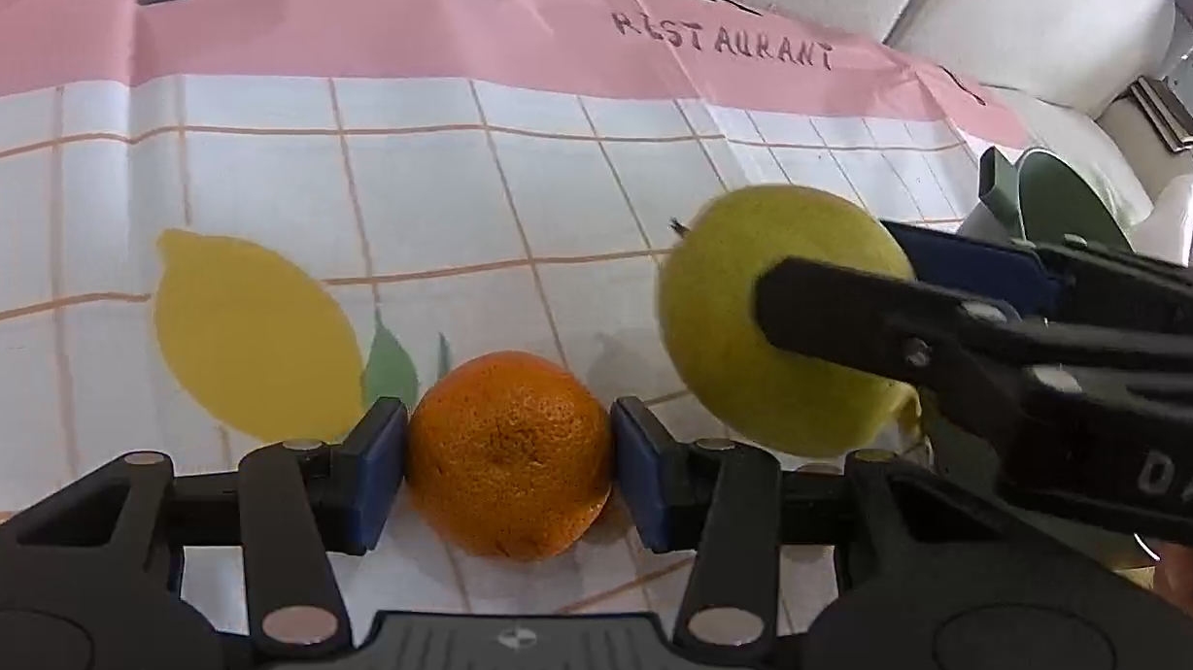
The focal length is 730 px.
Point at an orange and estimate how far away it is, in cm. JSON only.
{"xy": [509, 464], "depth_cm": 12.6}
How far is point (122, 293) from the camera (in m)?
0.158
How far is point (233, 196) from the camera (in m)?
0.185
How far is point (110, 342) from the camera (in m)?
0.151
